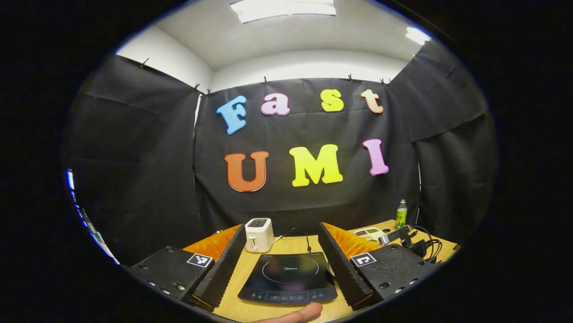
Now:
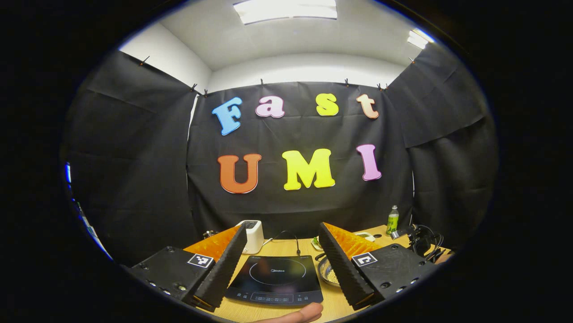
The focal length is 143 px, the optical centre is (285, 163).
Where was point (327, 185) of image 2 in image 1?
[335, 181]
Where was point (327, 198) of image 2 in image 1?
[336, 194]
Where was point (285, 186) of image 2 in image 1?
[294, 183]
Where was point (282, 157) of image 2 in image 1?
[289, 154]
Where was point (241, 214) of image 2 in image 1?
[251, 212]
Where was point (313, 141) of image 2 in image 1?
[319, 137]
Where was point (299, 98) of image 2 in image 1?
[303, 94]
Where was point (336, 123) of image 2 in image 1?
[342, 119]
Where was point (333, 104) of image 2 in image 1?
[338, 99]
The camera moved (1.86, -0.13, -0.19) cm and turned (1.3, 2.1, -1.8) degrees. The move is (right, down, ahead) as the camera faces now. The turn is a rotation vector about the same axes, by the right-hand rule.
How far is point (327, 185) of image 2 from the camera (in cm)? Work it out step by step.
Match in image 1: (335, 181)
Lens distortion: small
Without the rotation = (335, 181) rotated by (-1.3, -2.1, 1.8) degrees = (329, 186)
Parallax in x = 329 − 327 = 2 px, too small to triangulate
Depth by eye ≈ 93.5 cm
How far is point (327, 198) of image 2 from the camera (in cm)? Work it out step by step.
Match in image 1: (336, 194)
Lens distortion: too large to triangulate
Depth by eye ≈ 91.0 cm
